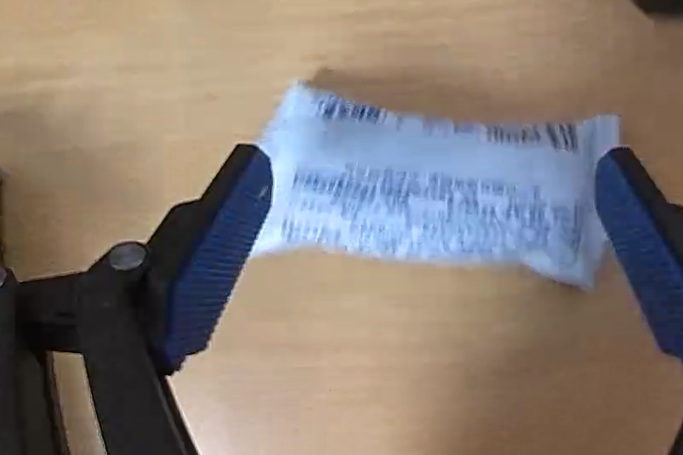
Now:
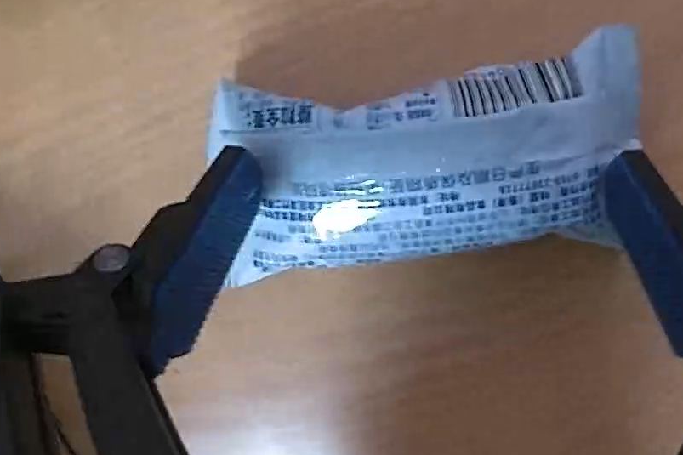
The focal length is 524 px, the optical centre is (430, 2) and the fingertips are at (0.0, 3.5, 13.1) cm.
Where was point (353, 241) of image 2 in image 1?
[384, 222]
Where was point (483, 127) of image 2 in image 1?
[502, 152]
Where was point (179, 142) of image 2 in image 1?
[223, 123]
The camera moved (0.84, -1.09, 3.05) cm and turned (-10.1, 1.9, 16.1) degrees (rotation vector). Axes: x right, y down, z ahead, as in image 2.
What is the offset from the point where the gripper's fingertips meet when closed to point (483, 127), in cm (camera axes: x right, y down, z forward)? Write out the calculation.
In image 1: (502, 152)
Lens distortion: too large to triangulate
Depth: about 12.2 cm
Right of the camera = (x - centre x) * depth / focal length = (483 - 430) * 12.2 / 524 = 1.2 cm
Down from the camera = (y - centre y) * depth / focal length = (127 - 2) * 12.2 / 524 = 2.9 cm
Offset = (right, down, depth) - fingertips = (1.2, 2.9, 12.2) - (0.0, 3.5, 13.1) = (1.2, -0.6, -0.9) cm
Between the fingers? yes
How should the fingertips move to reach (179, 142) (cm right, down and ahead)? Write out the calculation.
In image 1: (223, 123)
Lens distortion: too large to triangulate
Depth: about 14.0 cm
Right of the camera: about -7.5 cm
Down from the camera: about 4.2 cm
Offset = (right, down, depth) - fingertips = (-7.5, 4.2, 14.0) - (0.0, 3.5, 13.1) = (-7.5, 0.7, 0.9) cm
Between the fingers? no
